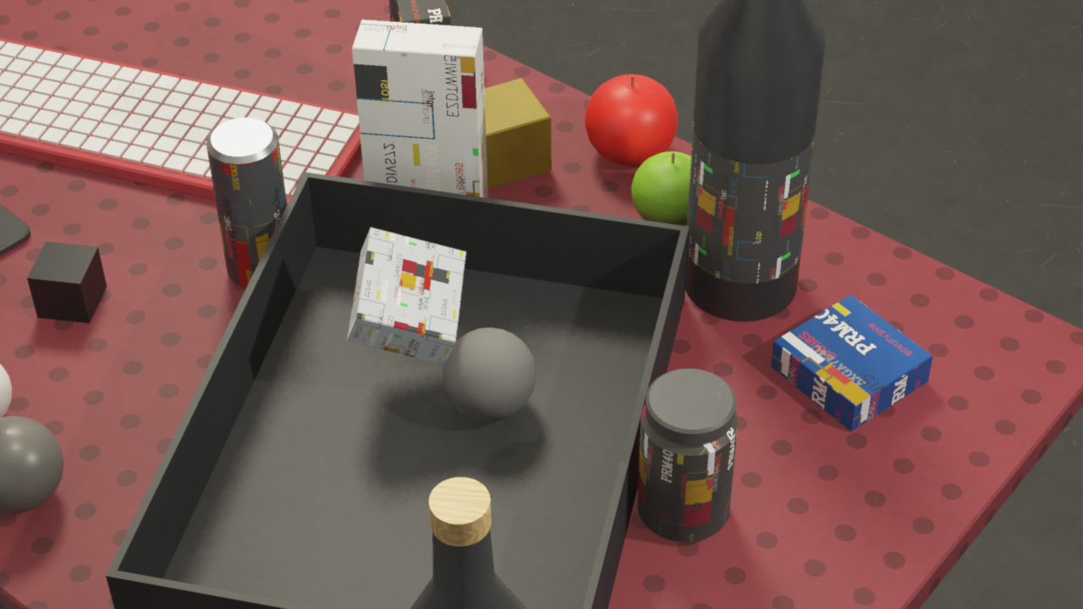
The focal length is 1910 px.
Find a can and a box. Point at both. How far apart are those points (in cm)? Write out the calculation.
Can: pixel (246, 191), depth ≈ 140.9 cm
Box: pixel (407, 296), depth ≈ 134.6 cm
Gap in the image plane ≈ 14.5 cm
Depth gap = 140.9 - 134.6 = 6.3 cm
Total distance = √(gap in the image plane² + depth gap²) = √(14.5² + 6.3²) = 15.8 cm
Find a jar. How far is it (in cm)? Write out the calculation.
Position in the image: (687, 455)
Edge pixels: (684, 542), (691, 369)
Size in pixels = √((691 - 684)² + (542 - 369)²) = 173 px
Actual size ≈ 12.1 cm
Distance from the camera = focal length · actual size / size in pixels = 1910 · 12.1 / 173 = 133.6 cm
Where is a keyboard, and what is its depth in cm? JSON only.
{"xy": [152, 120], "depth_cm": 161.0}
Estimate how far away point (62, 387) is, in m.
1.41
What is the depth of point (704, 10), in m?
2.80
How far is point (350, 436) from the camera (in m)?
1.37
